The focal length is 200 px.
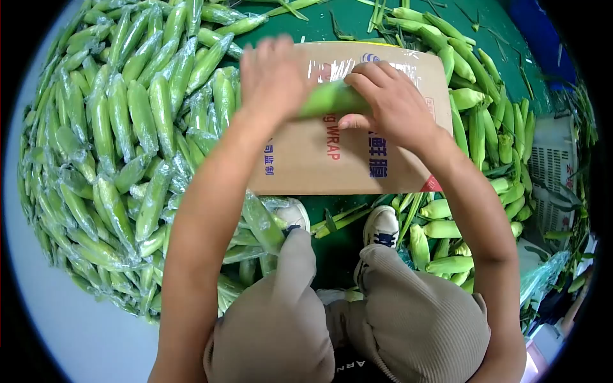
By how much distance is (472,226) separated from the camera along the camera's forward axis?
203 mm

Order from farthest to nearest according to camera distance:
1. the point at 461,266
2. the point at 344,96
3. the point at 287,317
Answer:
the point at 461,266 > the point at 344,96 > the point at 287,317

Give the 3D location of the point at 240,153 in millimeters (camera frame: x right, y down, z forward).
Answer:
(-76, -45, 223)

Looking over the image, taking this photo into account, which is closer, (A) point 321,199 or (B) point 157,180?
(B) point 157,180

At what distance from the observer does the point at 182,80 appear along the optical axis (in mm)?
382

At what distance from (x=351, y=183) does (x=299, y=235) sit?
0.181 m

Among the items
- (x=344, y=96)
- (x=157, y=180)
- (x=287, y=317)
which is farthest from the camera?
(x=157, y=180)

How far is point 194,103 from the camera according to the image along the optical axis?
417 millimetres

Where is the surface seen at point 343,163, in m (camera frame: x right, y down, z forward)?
(0.070, -0.050, 0.341)

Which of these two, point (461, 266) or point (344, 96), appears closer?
point (344, 96)

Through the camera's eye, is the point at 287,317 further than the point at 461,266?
No

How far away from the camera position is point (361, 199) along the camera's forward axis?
22.11 inches

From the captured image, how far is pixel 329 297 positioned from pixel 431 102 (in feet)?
1.928

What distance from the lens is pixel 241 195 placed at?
0.823 feet

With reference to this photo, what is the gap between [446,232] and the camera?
511mm

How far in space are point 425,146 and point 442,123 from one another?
0.548 ft

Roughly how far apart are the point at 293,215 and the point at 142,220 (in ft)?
1.286

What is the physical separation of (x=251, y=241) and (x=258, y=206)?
0.183 meters

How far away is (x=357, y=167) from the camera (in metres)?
0.340

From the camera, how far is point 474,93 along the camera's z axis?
0.335 metres

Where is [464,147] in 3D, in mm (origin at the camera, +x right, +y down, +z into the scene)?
(438, -119, 393)

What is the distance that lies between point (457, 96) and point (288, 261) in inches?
23.01

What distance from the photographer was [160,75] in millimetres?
319
